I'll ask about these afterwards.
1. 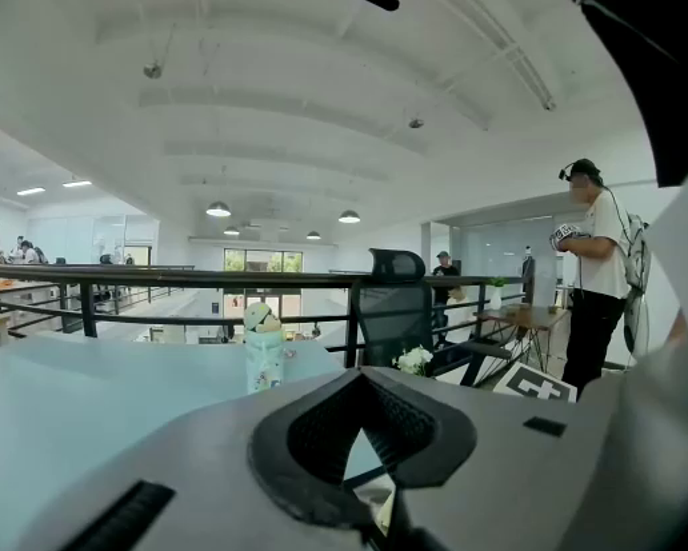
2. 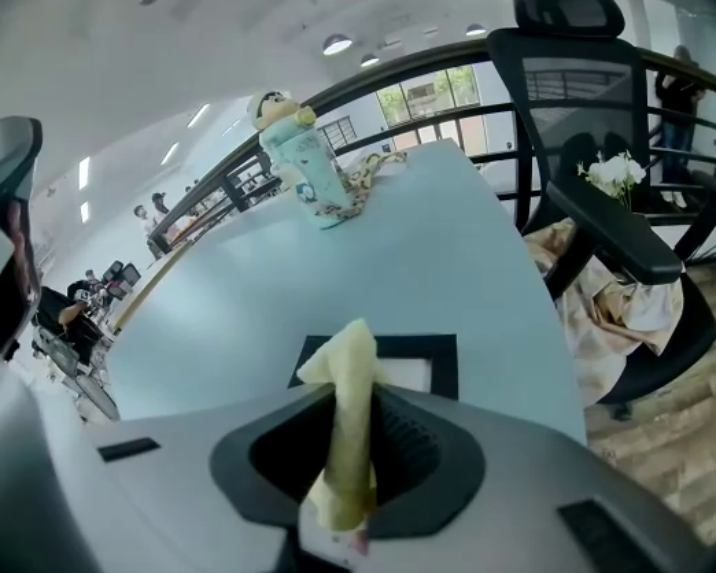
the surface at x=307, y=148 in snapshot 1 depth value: 3.78 m
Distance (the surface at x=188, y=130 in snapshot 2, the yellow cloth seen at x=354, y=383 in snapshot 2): 6.36 m
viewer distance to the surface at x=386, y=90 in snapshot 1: 2.41 m
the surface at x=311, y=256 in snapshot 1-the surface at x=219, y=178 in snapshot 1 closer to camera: The surface at x=219, y=178 in snapshot 1
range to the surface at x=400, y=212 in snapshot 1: 5.07 m
